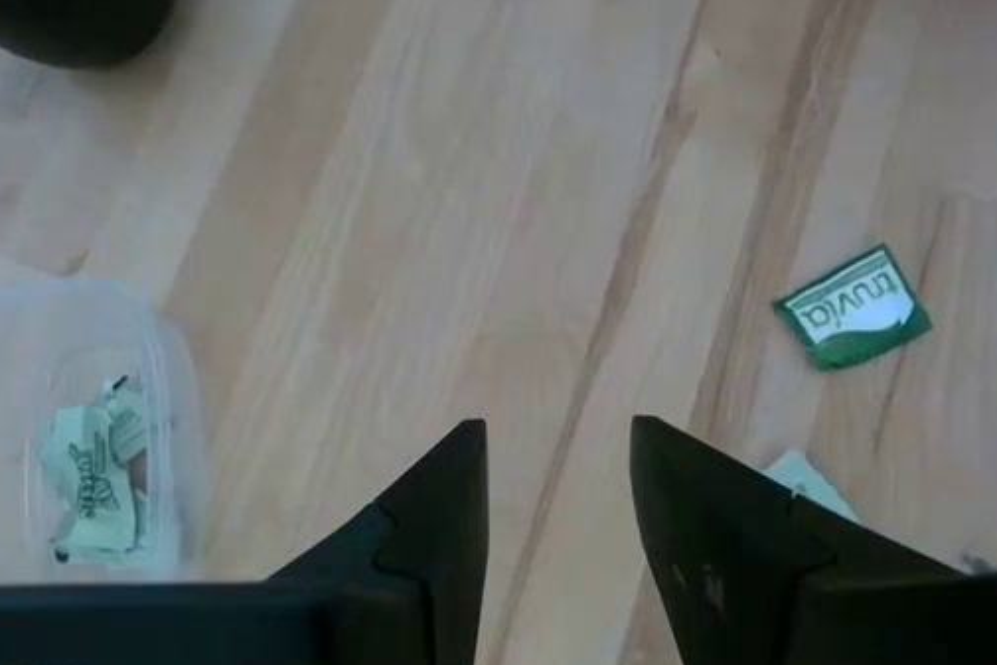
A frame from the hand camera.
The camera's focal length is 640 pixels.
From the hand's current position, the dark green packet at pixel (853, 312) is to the right.
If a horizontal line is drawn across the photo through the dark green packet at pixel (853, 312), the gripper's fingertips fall below it.
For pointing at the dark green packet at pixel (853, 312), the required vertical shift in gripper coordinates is down.
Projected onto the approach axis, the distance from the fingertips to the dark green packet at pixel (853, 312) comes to 14.5 cm.
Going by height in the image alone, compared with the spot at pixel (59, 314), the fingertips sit lower.
